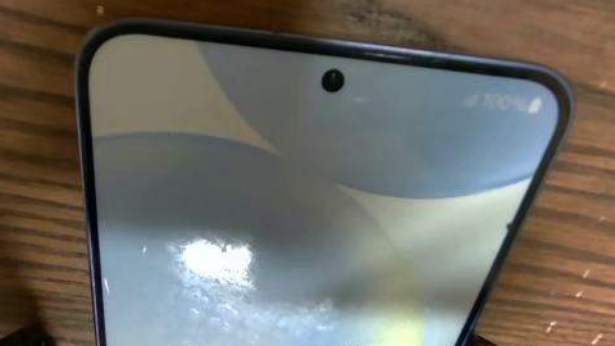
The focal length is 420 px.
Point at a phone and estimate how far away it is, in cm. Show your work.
Position in the image: (314, 169)
Opposite edges: (87, 226), (519, 226)
Apparent span = 519 - 87 = 432 px
Physical span ≈ 8.3 cm
Depth = focal length * physical span / apparent span = 420 * 8.3 / 432 = 8.1 cm
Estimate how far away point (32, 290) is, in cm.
8.9
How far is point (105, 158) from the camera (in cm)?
7.3
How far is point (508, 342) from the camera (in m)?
0.098
